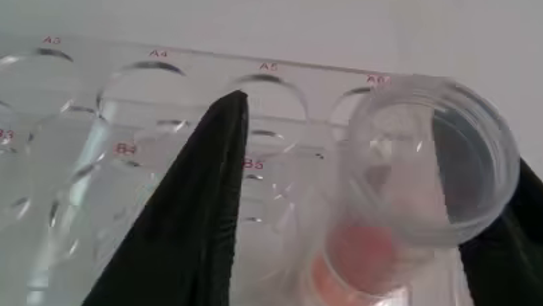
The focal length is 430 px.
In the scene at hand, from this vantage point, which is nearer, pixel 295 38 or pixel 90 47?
pixel 90 47

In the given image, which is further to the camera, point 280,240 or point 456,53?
point 456,53

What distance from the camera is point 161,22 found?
24.4cm

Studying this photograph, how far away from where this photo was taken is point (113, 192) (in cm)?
13.1

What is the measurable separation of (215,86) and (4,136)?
65 mm

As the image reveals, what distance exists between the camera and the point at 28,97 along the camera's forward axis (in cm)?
13.9

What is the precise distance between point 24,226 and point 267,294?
81 mm

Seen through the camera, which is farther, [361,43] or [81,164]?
[361,43]

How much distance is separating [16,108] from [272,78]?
80mm

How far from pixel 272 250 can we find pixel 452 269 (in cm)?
8.9

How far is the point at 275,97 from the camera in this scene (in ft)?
0.463

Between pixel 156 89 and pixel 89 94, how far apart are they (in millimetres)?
21

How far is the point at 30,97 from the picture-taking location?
139mm

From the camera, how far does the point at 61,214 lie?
5.12 inches

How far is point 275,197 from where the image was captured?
0.136m

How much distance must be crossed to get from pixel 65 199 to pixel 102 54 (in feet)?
0.157

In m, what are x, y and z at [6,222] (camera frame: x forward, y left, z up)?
(0.130, 0.076, -0.019)

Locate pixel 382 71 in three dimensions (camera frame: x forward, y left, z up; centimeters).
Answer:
(23.4, -6.2, 4.5)

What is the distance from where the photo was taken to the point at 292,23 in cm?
24.6

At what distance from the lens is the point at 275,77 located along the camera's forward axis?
0.143 m

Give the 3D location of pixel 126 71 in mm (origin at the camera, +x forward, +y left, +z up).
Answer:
(142, 47, 27)
